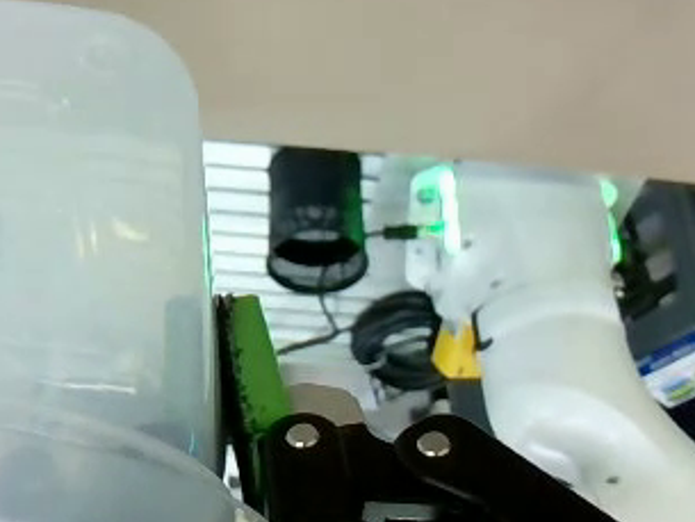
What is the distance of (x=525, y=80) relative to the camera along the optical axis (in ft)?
1.440

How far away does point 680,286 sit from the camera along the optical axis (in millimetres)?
1639

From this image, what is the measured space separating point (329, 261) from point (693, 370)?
125.2 cm

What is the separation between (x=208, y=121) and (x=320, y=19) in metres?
0.092

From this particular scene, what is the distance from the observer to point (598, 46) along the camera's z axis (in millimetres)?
423

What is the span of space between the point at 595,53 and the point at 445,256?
10.57 inches

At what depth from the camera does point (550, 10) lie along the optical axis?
15.80 inches

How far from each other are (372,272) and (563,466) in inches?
12.48

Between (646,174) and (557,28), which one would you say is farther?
(646,174)

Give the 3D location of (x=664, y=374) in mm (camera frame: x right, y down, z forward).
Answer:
(659, 244, 1630)

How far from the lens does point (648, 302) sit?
170.3 cm

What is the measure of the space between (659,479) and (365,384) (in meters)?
0.488

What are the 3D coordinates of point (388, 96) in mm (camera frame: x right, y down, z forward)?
(23, -88, 444)

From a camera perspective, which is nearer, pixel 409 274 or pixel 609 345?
pixel 609 345

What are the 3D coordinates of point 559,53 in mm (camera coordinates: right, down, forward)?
(116, -107, 426)

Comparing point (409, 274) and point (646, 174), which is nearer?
point (646, 174)

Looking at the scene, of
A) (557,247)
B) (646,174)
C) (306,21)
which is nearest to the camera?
(306,21)

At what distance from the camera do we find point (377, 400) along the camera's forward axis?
3.151ft

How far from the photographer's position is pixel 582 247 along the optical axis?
598mm

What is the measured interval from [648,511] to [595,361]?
10.8cm

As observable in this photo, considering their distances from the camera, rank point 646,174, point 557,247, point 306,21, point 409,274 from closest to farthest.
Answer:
point 306,21 < point 646,174 < point 557,247 < point 409,274

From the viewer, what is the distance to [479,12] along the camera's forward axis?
0.401 m

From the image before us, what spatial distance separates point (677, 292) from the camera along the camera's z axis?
1.632 m
